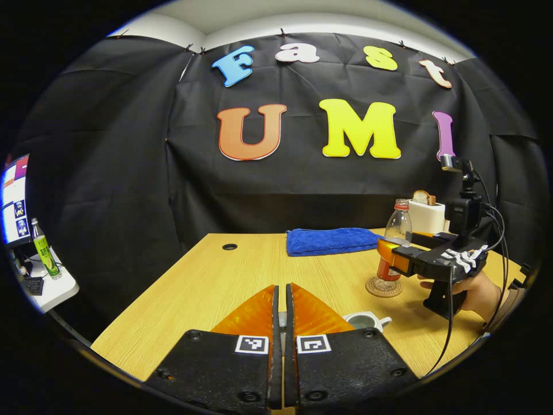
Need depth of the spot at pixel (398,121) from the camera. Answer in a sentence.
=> In camera coordinates, the spot at pixel (398,121) has a depth of 58.7 centimetres.
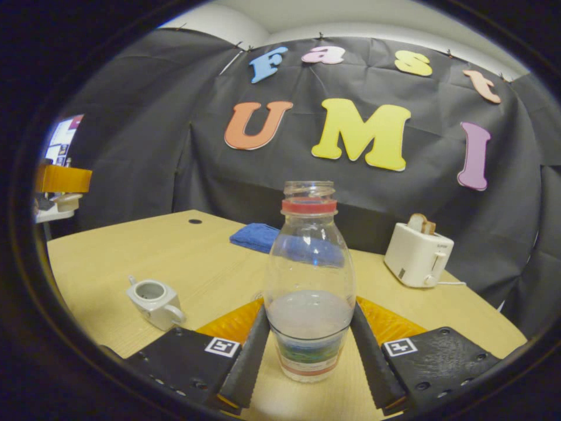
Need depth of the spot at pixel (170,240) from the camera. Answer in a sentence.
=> In camera coordinates, the spot at pixel (170,240) has a depth of 49.0 centimetres.
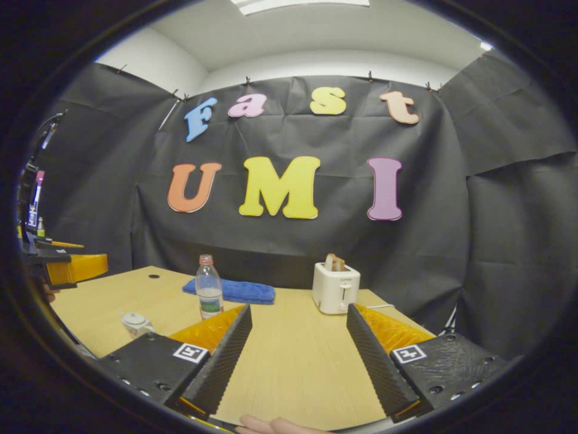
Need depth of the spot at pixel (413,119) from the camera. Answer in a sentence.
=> In camera coordinates, the spot at pixel (413,119) has a depth of 72.0 centimetres.
